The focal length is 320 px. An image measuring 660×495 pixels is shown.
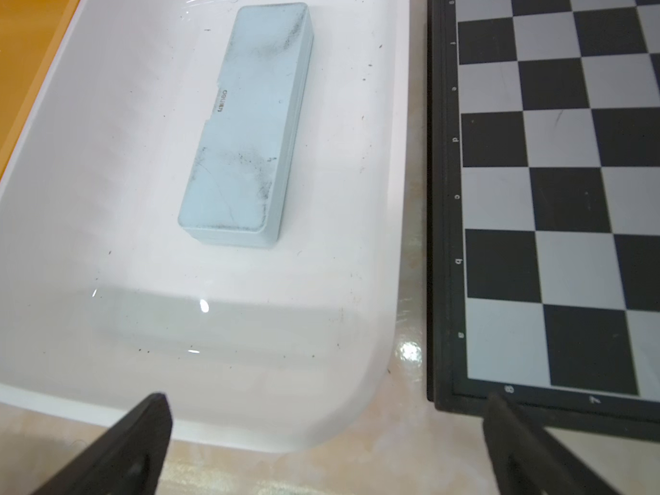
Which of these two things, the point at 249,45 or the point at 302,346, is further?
the point at 249,45

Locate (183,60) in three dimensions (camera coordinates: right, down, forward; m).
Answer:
(-0.140, -0.168, 0.302)

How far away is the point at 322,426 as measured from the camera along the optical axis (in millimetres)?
133

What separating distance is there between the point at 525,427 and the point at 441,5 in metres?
0.252

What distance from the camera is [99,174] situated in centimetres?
25.9

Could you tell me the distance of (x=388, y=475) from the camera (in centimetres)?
18.7

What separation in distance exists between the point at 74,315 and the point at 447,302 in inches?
10.17

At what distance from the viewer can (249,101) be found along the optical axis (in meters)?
0.236

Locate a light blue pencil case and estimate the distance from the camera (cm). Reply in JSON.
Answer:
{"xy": [247, 127], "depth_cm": 22.9}

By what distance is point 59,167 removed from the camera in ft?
0.759

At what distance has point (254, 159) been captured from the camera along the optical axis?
0.722 feet

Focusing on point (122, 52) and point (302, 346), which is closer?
point (302, 346)

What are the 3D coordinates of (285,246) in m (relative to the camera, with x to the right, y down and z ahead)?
(-0.033, -0.002, 0.234)

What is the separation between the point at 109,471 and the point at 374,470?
0.512 feet

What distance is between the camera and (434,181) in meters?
0.192

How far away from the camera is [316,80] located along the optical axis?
26.8 centimetres

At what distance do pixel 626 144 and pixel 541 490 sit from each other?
0.185m

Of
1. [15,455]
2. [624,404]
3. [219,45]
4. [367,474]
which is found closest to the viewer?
[624,404]
